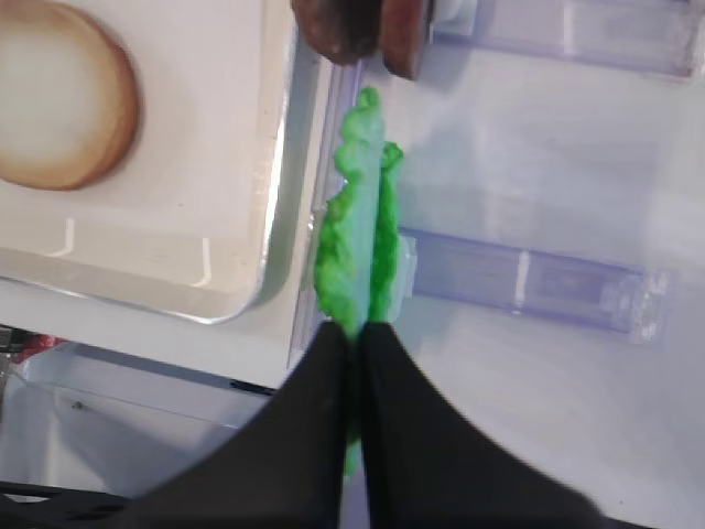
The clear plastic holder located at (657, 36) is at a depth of 9.9 in.
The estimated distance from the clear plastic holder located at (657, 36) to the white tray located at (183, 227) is 10.0 in.
